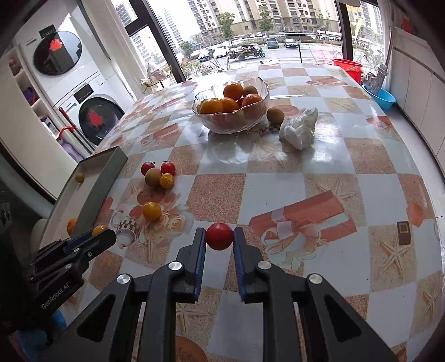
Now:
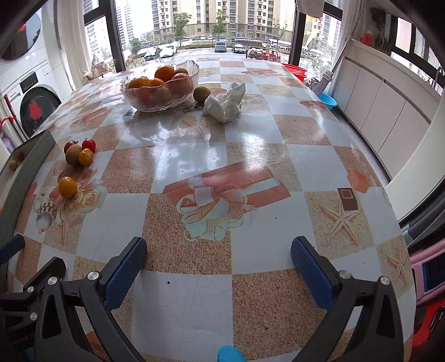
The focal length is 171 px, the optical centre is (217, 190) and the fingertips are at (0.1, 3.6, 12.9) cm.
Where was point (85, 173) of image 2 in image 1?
[168, 196]
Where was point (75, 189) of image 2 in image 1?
[160, 213]
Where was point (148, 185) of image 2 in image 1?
[235, 216]
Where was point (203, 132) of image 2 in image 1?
[281, 161]
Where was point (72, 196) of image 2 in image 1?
[157, 219]
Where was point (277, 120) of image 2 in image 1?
[347, 145]
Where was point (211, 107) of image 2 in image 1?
[288, 135]
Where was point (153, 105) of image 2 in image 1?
[229, 129]
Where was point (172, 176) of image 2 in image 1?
[256, 208]
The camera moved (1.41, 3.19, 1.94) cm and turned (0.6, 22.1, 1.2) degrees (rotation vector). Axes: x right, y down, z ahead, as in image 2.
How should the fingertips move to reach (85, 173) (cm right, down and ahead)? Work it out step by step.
Same point in image 1: (168, 196)
Lens distortion: too large to triangulate
Estimated depth ~ 15.5 cm
Right of the camera ~ -15.4 cm
Down from the camera ~ -2.0 cm
From the fingertips = (right, down, depth) - fingertips = (-15.4, -2.0, 15.5) - (0.1, 3.6, 12.9) = (-15.5, -5.6, 2.6) cm
Between the fingers? no
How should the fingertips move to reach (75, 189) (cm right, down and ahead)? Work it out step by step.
Same point in image 1: (160, 213)
Lens distortion: large, but it has little effect on this depth
Corrected for the turn = (160, 213) rotated by (-0.6, -22.1, -1.2) degrees = (71, 223)
Parallax in y = 223 - 189 = 34 px
Pixels from centre = 223 - 190 = 33 px
Depth = (focal length * move down - pixels from centre * move ahead) / parallax = (171 * 3.19 - 33 * 1.94) / 34 = (545.49 - 64.02) / 34 = 481.47 / 34 = 14.2 cm
Right of the camera ~ -15.8 cm
Down from the camera ~ -0.1 cm
From the fingertips = (right, down, depth) - fingertips = (-15.8, -0.1, 14.2) - (0.1, 3.6, 12.9) = (-15.9, -3.7, 1.3) cm
Between the fingers? no
